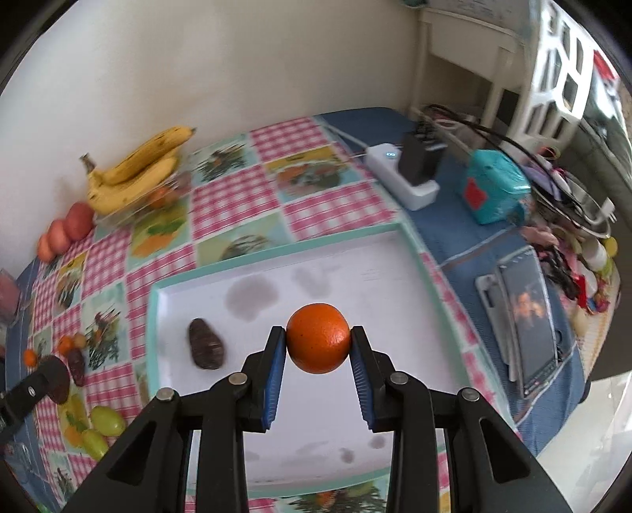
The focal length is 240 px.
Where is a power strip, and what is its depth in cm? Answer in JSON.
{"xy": [382, 157], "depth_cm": 31.2}
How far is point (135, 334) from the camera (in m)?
0.238
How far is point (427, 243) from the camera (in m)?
0.271
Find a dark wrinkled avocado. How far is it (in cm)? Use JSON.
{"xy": [207, 348], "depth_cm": 19.5}
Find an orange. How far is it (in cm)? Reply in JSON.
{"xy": [319, 335], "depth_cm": 10.5}
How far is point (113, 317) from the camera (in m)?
0.249
